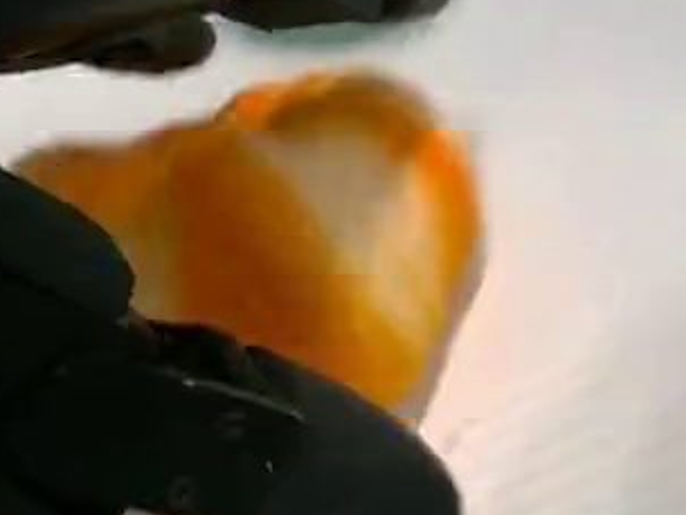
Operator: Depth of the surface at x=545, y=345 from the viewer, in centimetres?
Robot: It's roughly 19.3 cm from the lens.
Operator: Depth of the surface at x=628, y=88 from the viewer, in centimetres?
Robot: It's roughly 25.3 cm from the lens.
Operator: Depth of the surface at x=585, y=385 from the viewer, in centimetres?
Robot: It's roughly 18.5 cm from the lens.
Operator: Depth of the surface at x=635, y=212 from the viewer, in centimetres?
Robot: It's roughly 21.8 cm from the lens.
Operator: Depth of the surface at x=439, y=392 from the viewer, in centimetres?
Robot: It's roughly 18.6 cm from the lens.
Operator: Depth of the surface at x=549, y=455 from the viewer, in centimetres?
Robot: It's roughly 17.4 cm from the lens.
